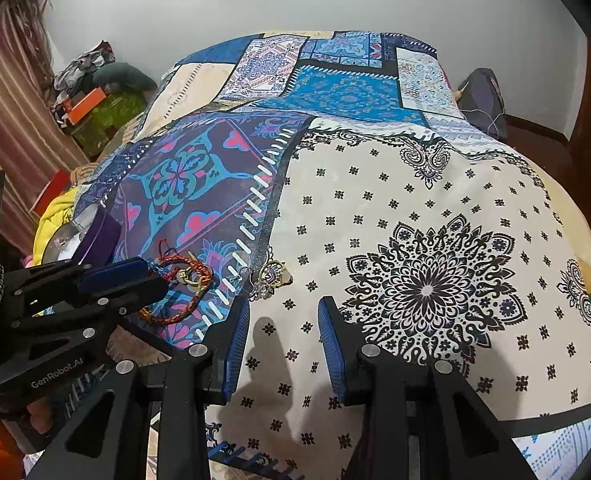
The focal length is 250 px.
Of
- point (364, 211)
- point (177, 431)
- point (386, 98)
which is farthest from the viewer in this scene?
point (386, 98)

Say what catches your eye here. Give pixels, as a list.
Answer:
- striped curtain (4,119)

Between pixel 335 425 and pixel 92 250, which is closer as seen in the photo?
pixel 335 425

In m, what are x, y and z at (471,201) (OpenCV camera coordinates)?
(0.113, -0.025, 0.128)

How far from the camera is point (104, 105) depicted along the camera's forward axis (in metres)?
1.02

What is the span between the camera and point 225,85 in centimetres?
49.5

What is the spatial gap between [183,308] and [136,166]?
0.20 metres

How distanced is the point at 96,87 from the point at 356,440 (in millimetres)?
1845

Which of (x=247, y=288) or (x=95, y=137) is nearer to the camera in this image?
(x=247, y=288)

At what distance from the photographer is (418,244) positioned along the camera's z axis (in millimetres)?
138

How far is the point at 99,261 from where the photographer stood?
0.547ft

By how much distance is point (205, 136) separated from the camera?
230 mm

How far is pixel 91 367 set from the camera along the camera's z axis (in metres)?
0.07

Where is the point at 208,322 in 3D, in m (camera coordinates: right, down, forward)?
(-0.054, 0.052, 0.142)

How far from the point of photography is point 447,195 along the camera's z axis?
5.80 inches

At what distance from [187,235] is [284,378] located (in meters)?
0.13

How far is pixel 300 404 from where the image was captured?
0.10 m

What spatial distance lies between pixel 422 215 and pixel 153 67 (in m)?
1.84
